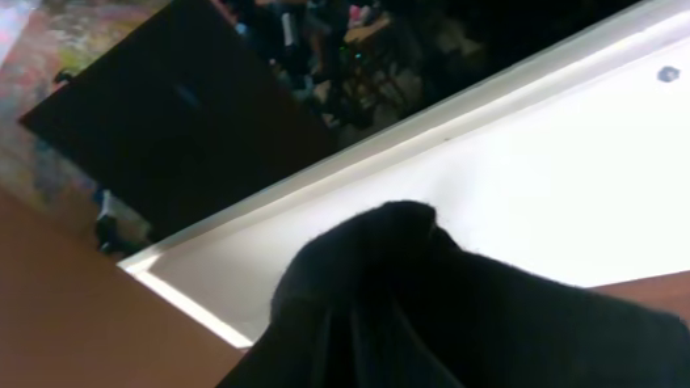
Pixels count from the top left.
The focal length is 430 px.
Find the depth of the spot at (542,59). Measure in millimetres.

456

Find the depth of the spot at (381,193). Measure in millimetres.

640

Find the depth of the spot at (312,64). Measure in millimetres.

2472

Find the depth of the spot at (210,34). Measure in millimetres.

1438

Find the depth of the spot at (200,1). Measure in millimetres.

1444

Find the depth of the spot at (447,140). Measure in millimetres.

545

